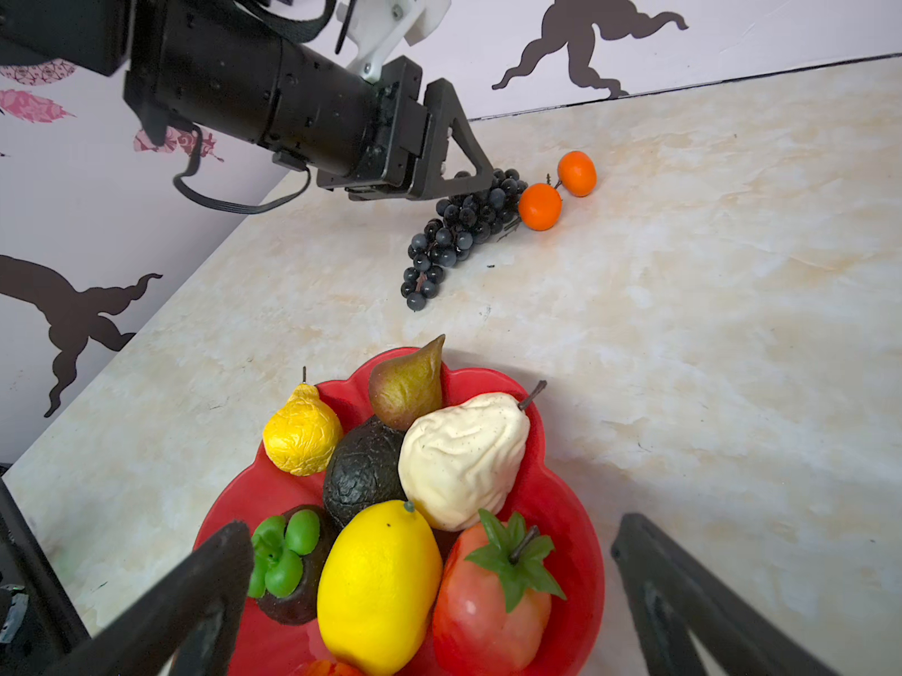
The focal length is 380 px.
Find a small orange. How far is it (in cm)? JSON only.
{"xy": [578, 174], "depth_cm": 37.9}
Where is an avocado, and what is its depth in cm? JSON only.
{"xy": [363, 466], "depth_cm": 24.4}
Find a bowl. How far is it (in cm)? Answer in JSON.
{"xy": [273, 646], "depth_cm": 23.8}
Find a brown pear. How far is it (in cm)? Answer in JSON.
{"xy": [405, 378], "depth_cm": 25.0}
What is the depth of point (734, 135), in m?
0.38
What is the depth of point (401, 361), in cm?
26.1
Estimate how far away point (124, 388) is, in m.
0.51
